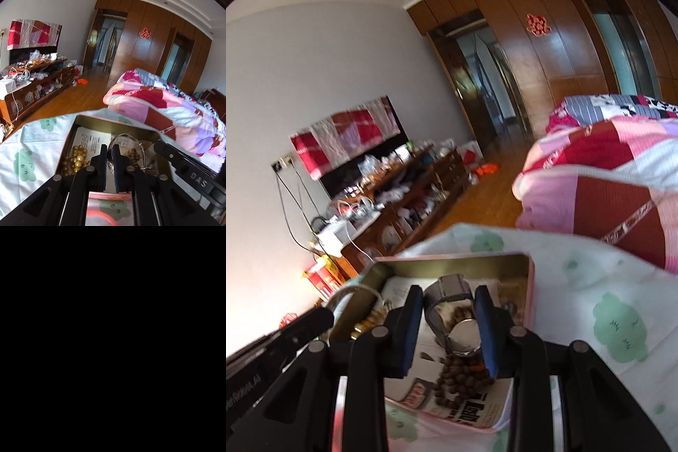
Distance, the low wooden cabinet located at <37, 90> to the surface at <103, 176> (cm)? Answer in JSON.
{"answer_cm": 133.4}
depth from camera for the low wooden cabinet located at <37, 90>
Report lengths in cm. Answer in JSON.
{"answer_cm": 102.2}
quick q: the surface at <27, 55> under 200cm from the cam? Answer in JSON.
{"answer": true}
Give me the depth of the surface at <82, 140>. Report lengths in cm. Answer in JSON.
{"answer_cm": 21.3}
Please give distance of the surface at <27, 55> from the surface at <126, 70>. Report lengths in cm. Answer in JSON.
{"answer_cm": 242.3}
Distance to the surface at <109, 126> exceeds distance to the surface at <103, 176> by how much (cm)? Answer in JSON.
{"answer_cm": 16.7}
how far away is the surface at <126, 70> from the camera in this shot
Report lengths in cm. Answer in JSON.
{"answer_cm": 278.6}
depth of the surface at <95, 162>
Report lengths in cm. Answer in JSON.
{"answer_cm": 8.7}
